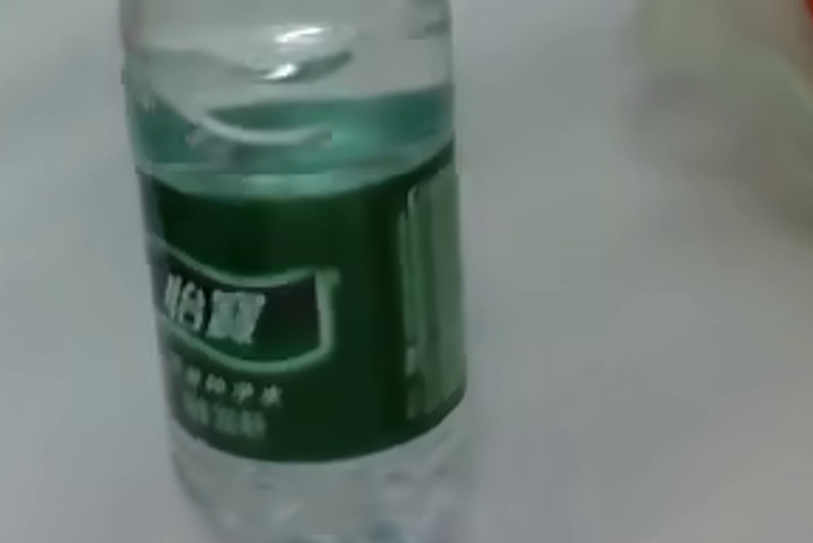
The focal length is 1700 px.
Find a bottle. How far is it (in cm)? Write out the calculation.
Pixel: (288, 60)
Edges: (128, 92), (451, 76)
Size in the image = sqrt((451 - 128)^2 + (92 - 76)^2) = 323 px
True size: about 5.7 cm
Distance from the camera = focal length * true size / size in the image = 1700 * 5.7 / 323 = 30.0 cm
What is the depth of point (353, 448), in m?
0.32
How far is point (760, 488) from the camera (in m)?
0.35
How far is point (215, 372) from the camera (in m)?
0.31
